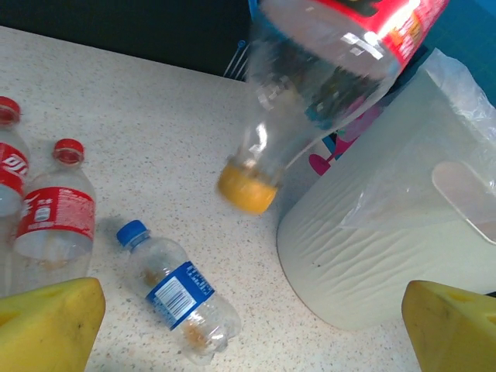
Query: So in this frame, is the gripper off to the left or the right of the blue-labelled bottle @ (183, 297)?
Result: Right
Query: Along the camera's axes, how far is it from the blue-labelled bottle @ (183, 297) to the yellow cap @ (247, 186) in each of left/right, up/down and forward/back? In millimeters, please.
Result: Right by 61mm / up by 105mm / back by 136mm
